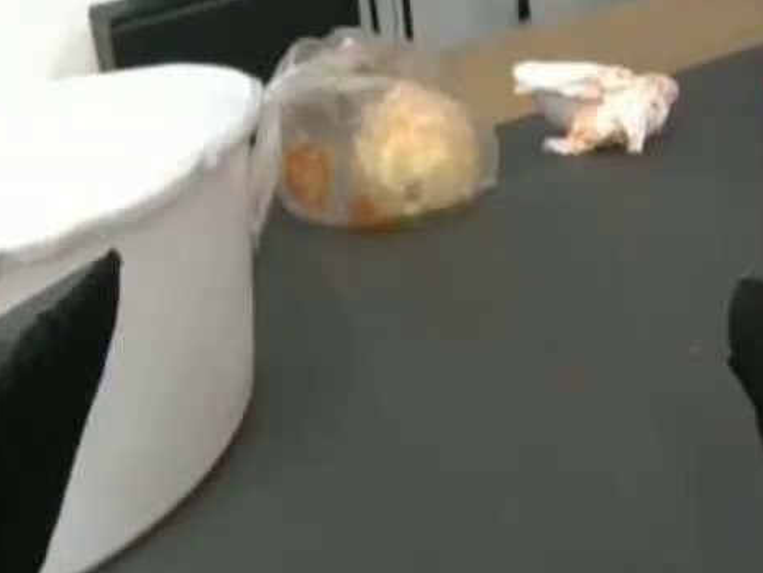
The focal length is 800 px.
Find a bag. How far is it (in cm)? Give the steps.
Pixel: (386, 150)
Endpoints: (280, 138), (474, 114)
Span in pixels = √((474 − 280)² + (138 − 114)²) = 195 px
Physical span ≈ 11.3 cm
Depth = focal length × physical span / span in pixels = 800 × 11.3 / 195 = 46.4 cm
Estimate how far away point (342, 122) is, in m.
0.448
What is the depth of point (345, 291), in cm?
39.9
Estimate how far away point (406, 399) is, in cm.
31.6
